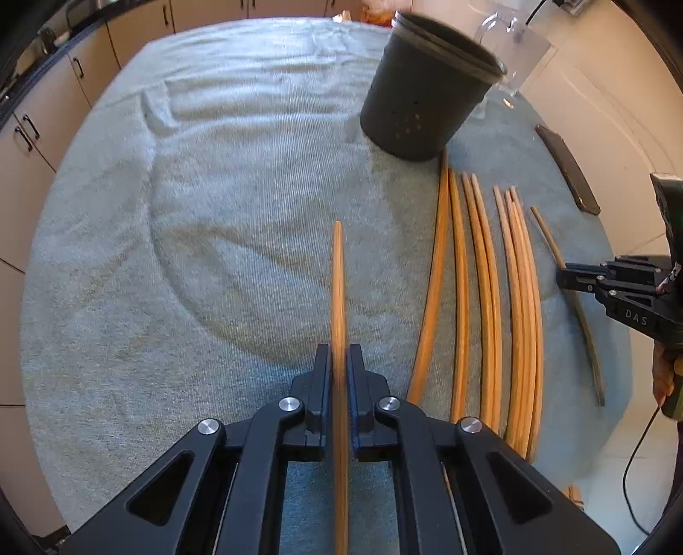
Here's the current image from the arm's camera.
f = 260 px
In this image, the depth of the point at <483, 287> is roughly 6.2 inches.
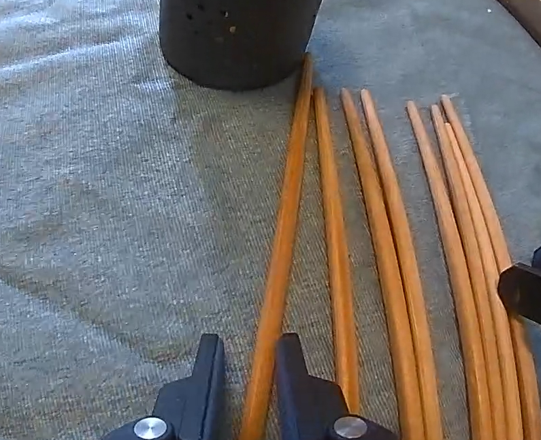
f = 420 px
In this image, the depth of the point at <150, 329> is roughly 5.1 inches.
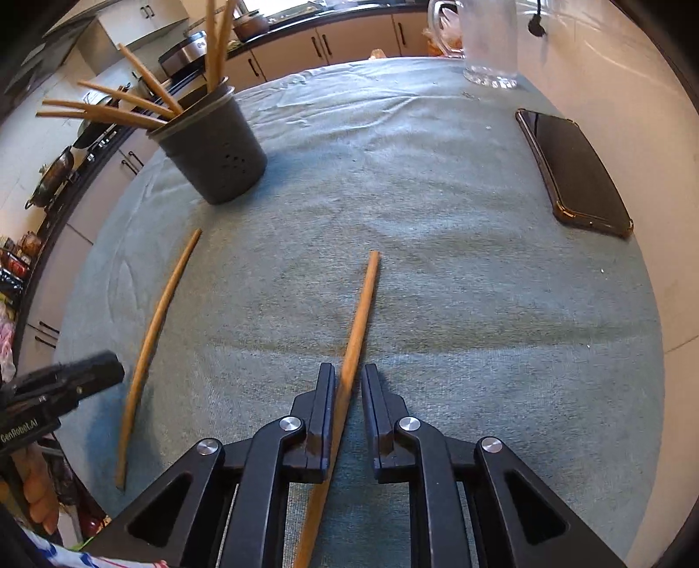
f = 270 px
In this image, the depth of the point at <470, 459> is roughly 2.5 inches.
